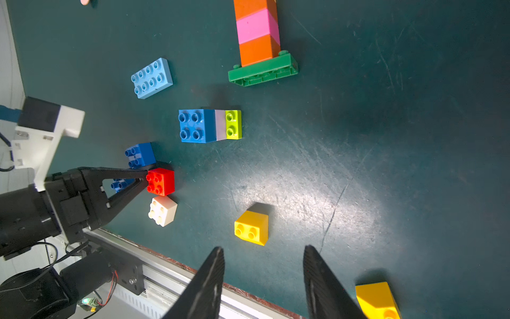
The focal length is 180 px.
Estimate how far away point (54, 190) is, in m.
0.186
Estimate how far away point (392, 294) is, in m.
0.181
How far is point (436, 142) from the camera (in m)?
0.150
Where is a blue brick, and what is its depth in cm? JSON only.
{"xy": [151, 79], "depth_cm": 24.3}
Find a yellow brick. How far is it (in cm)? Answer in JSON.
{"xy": [252, 224], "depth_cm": 20.3}
